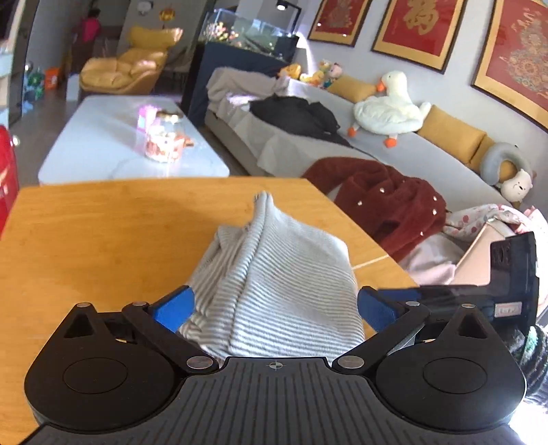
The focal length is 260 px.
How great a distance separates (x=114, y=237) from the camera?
10.47 inches

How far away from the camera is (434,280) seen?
2.275 feet

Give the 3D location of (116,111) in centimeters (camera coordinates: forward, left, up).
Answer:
(99.5, 77.8, 56.6)

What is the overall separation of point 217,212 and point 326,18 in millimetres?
2715

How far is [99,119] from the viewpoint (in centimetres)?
85.8

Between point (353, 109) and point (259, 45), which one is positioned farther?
point (259, 45)

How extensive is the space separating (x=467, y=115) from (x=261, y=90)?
1.78 metres

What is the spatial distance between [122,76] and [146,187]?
2047 millimetres

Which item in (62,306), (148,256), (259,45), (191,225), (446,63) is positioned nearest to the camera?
(62,306)

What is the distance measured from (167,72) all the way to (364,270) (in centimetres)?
498.5

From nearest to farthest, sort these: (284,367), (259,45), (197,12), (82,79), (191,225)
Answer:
(284,367) < (191,225) < (82,79) < (259,45) < (197,12)

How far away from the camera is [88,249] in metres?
0.24

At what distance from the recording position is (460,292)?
216mm

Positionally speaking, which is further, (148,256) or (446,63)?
(446,63)

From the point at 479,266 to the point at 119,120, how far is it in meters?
1.46

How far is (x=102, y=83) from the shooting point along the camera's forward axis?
156.3 centimetres

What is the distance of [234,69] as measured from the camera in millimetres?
2079

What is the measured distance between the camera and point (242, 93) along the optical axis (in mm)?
2079

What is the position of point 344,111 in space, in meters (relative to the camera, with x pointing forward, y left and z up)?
(1.711, -0.512, 0.845)

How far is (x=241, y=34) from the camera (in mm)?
2053

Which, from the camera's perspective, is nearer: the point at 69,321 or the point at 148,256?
the point at 69,321

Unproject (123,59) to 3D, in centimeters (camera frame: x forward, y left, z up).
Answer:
(186.4, 155.7, 171.4)

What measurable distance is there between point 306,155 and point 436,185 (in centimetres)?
77.1
